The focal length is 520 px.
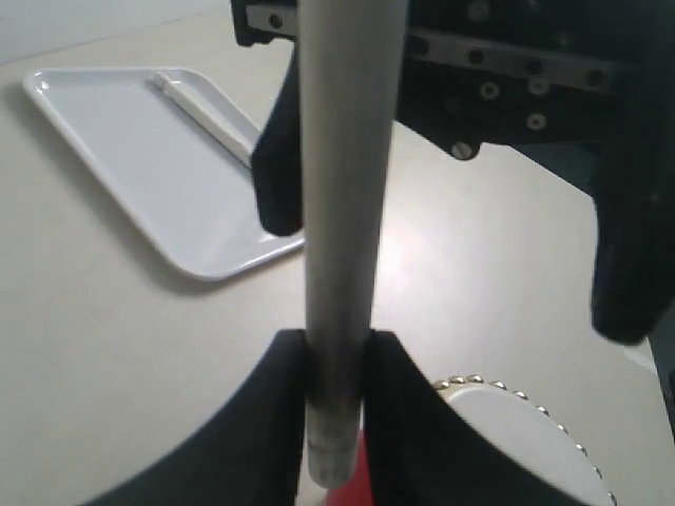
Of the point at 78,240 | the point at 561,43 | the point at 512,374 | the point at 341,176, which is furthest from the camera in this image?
the point at 512,374

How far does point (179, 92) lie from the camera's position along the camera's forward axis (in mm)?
524

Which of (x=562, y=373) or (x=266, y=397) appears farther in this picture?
(x=562, y=373)

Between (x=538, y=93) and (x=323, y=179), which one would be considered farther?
(x=538, y=93)

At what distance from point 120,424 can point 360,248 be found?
9.84 inches

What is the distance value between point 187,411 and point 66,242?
0.469 feet

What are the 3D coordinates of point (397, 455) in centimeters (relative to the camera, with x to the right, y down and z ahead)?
(0.8, 3.1, 7.2)

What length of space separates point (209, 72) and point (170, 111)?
0.12 metres

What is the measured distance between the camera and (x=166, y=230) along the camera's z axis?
39.5cm

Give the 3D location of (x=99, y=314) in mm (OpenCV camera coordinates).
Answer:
(-146, 53, 323)

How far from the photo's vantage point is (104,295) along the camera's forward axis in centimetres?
33.5

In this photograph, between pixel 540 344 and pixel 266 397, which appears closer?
pixel 266 397

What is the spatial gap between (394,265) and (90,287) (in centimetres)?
26.7

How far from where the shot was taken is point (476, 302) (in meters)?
0.51

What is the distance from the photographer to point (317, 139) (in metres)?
0.08

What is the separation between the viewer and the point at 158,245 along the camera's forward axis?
0.37 metres

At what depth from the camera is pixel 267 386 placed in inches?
3.48

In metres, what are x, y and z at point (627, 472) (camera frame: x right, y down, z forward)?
(0.239, 0.199, 0.429)

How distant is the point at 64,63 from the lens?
497 mm

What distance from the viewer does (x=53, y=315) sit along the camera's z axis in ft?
1.02

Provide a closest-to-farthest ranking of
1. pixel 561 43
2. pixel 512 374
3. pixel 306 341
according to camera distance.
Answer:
pixel 306 341 < pixel 561 43 < pixel 512 374

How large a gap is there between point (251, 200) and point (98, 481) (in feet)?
0.85

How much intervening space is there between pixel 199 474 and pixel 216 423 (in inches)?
0.57
